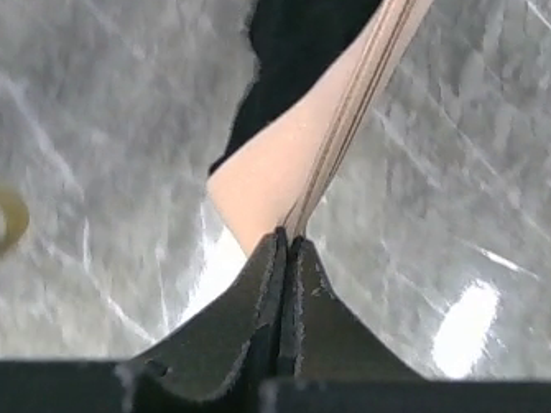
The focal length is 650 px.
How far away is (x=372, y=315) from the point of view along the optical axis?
36.3 cm

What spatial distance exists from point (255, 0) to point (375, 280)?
6.76 inches

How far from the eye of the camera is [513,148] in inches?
13.73

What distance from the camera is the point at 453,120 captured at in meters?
0.352

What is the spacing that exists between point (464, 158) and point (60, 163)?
231 mm

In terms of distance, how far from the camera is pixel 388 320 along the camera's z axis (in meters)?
0.363

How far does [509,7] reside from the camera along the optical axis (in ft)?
1.130

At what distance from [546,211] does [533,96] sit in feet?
0.211

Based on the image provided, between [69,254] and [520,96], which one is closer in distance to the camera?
[520,96]

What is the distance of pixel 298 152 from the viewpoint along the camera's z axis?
153mm

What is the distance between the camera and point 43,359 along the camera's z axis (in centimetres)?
38.6

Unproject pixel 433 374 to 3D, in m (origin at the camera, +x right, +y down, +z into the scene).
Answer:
(0.089, 0.094, 0.362)

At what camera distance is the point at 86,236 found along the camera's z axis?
0.380 metres

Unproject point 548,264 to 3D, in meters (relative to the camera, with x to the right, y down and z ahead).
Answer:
(0.152, 0.032, 0.350)

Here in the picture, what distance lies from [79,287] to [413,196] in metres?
0.199
